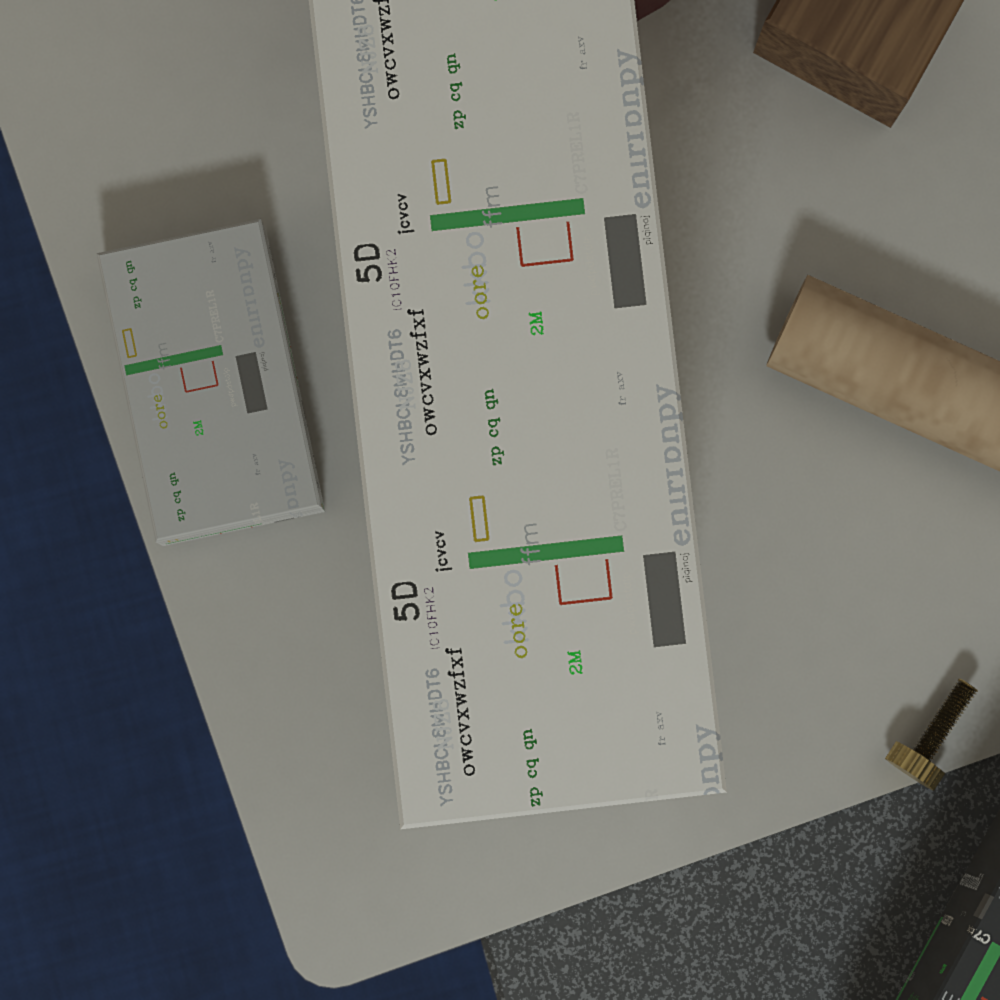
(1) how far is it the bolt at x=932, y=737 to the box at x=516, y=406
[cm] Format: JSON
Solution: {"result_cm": 24.3}
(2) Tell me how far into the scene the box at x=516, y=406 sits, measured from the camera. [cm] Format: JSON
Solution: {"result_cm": 60.8}
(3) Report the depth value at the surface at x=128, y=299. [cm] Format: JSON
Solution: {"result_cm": 81.0}
